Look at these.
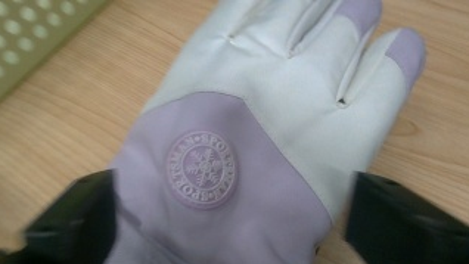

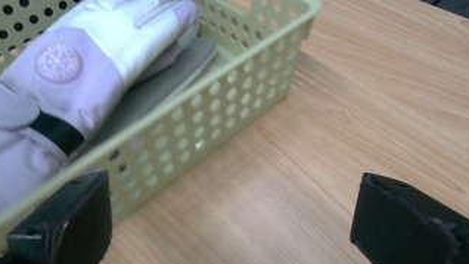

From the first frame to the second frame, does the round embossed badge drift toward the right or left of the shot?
left
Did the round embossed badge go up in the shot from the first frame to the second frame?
yes
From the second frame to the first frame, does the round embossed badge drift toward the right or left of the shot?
right
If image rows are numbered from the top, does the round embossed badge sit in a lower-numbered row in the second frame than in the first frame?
yes
